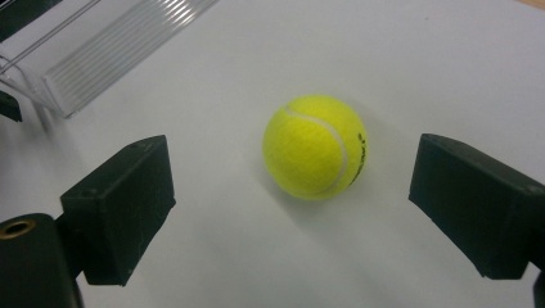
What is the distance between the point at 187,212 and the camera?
8.68 inches

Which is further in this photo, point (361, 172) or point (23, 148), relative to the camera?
point (23, 148)

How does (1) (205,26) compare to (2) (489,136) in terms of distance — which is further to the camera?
(1) (205,26)

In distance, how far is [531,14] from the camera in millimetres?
224

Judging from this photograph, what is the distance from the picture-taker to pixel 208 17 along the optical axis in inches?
12.47

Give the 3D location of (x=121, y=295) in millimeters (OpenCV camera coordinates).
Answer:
(-111, 105, 204)

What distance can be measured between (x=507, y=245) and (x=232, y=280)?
6.48 inches

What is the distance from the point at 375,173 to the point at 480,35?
15.0cm

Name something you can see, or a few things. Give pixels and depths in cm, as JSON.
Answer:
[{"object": "tray", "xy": [121, 44], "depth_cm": 32.8}, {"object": "yellow tennis ball", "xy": [315, 146], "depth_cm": 15.1}]

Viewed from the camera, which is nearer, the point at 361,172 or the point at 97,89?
the point at 361,172

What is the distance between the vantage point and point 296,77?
253 millimetres

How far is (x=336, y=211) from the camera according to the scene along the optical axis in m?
0.196

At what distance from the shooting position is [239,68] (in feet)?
0.898

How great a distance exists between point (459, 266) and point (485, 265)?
0.391 feet

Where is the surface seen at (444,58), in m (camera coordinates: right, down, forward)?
(0.140, -0.078, 0.226)

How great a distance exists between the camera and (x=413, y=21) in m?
0.249

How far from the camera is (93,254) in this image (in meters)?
0.065

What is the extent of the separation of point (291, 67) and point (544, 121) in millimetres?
190
